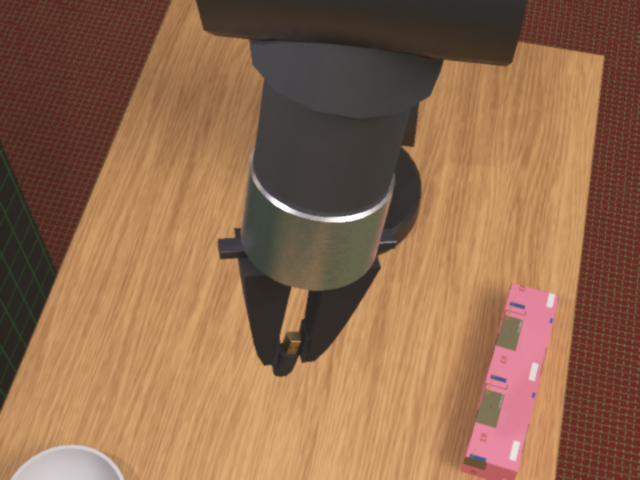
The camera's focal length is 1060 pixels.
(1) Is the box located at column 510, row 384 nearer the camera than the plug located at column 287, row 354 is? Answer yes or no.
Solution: no
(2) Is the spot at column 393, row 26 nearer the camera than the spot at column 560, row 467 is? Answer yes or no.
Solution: yes
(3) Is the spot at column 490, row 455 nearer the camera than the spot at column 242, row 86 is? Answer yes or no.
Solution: yes
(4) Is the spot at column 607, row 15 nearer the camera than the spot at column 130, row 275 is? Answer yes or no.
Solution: no
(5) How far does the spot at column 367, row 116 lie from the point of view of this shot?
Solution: Roughly 17.0 in.
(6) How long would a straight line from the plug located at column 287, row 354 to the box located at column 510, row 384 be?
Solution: Roughly 15.0 in.
